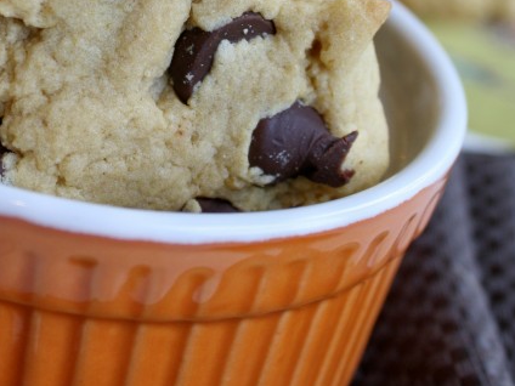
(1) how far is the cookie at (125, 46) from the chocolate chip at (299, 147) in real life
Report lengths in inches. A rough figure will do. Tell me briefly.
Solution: Roughly 1 in.
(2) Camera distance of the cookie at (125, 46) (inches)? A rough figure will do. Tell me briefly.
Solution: 9 in or so.
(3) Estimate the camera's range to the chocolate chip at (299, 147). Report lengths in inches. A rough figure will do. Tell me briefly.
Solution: Approximately 9 in.
